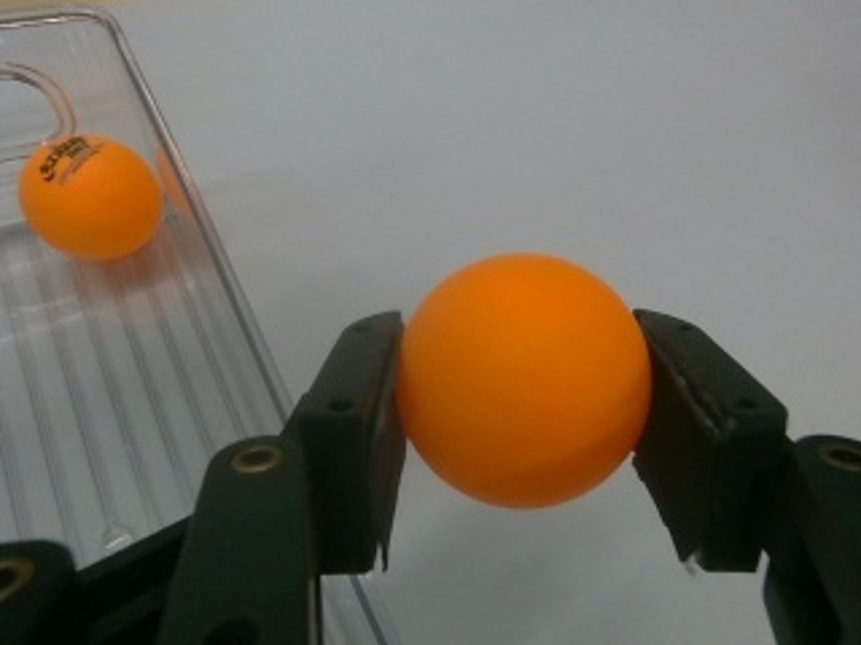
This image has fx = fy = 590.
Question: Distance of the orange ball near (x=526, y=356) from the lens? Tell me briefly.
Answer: Measured from the camera, the orange ball near (x=526, y=356) is 6.8 cm away.

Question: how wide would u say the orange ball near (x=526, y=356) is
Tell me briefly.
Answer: The real-world width of the orange ball near (x=526, y=356) is close to 3.5 cm.

